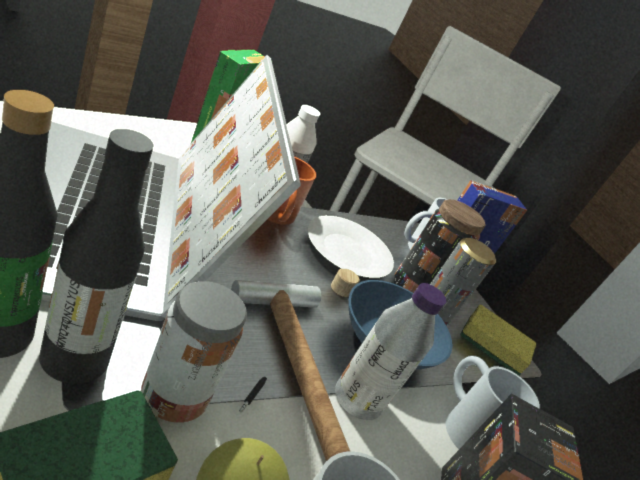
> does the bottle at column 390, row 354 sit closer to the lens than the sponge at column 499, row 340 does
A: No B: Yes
B
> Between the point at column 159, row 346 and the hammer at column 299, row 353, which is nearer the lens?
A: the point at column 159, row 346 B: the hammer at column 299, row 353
A
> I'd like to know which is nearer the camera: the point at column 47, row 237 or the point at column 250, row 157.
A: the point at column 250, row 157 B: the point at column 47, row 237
B
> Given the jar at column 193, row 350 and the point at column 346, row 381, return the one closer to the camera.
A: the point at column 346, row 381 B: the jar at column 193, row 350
B
